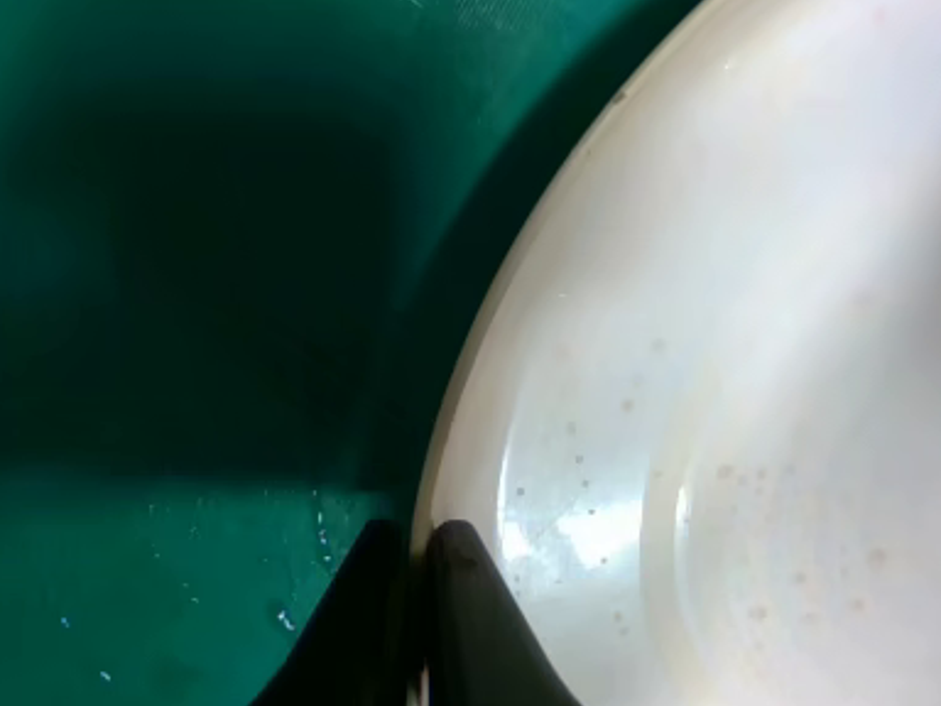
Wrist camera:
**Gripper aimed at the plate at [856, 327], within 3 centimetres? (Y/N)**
N

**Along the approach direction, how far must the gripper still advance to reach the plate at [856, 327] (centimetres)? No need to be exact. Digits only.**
2

